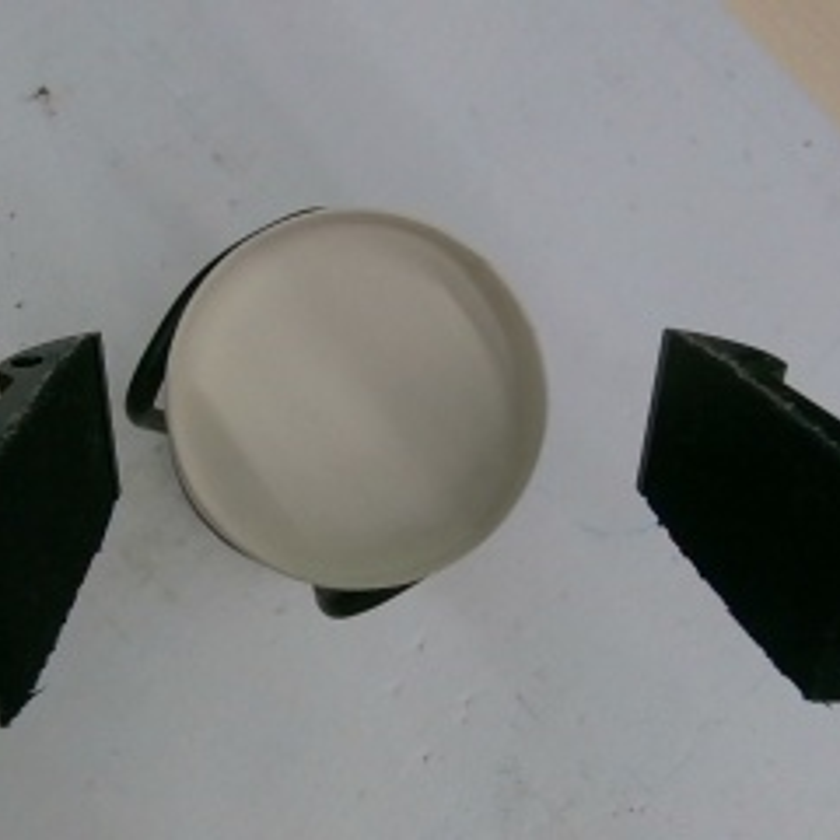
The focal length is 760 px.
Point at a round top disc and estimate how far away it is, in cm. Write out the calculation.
Location: (358, 397)
Opposite edges: (246, 240), (458, 557)
Apparent size = sqrt((458 - 246)^2 + (557 - 240)^2) = 381 px
Physical size: about 5.8 cm
Distance = focal length * physical size / apparent size = 760 * 5.8 / 381 = 11.6 cm
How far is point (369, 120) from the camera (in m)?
0.308
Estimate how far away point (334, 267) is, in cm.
11.8
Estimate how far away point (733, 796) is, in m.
0.292
